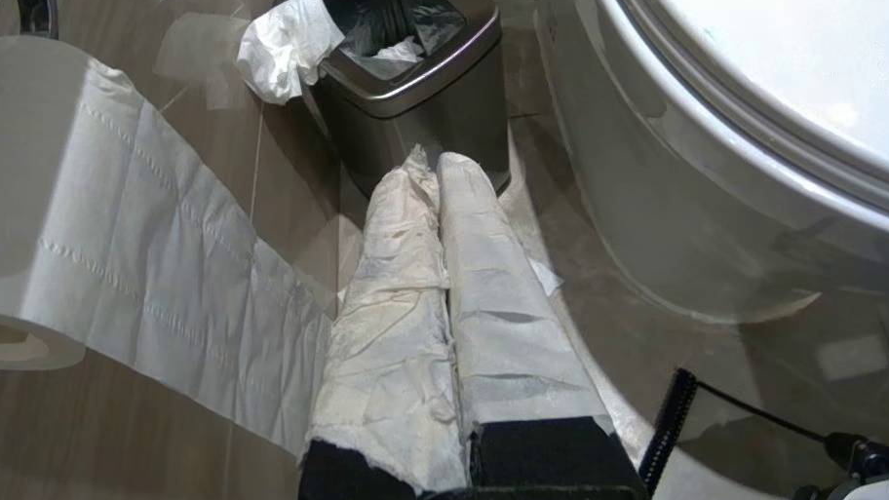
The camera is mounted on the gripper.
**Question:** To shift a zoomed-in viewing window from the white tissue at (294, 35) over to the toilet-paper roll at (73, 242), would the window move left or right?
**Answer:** Left.

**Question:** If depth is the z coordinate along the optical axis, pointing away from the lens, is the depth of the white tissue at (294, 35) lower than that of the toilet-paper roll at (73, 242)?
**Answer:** No.

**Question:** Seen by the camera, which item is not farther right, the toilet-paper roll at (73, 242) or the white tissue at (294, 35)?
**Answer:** The toilet-paper roll.

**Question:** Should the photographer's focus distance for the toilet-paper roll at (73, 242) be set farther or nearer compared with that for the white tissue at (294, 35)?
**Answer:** Nearer.

